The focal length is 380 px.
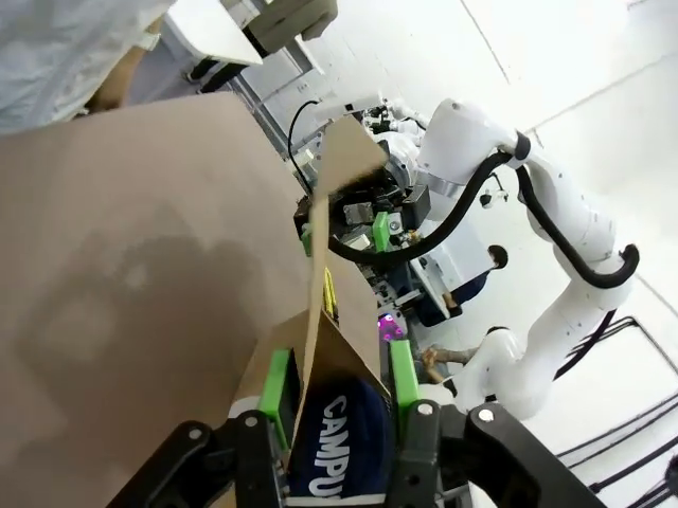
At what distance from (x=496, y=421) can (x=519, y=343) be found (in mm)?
900

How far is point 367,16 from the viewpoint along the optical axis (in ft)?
10.75

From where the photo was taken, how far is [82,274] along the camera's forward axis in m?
0.24

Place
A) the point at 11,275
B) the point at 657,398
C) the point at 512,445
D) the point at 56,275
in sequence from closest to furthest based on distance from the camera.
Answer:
the point at 512,445
the point at 11,275
the point at 56,275
the point at 657,398

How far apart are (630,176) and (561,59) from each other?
1626mm

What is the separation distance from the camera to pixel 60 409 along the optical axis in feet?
0.58

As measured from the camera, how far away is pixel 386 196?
1.272 ft

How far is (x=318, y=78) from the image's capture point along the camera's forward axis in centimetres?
352.1

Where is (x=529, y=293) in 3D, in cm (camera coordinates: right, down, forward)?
(169.3, 30.3, 313.5)

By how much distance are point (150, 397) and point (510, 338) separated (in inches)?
32.83

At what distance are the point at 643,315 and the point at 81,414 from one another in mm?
3494

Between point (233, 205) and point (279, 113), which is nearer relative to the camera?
point (233, 205)

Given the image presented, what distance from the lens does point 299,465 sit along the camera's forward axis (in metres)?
0.33

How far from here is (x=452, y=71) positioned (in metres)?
3.47

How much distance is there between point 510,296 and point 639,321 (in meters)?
1.22

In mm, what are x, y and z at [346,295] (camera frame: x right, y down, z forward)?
(15, 71, 750)

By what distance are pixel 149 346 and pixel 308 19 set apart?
2.72 metres

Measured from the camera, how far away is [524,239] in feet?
10.98

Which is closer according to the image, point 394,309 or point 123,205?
point 123,205

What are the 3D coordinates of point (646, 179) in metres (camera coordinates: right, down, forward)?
(3.586, -0.937, 3.389)

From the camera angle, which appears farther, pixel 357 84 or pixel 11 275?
pixel 357 84

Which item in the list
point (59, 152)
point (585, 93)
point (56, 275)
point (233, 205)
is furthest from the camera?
point (585, 93)

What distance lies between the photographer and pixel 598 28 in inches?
113.11
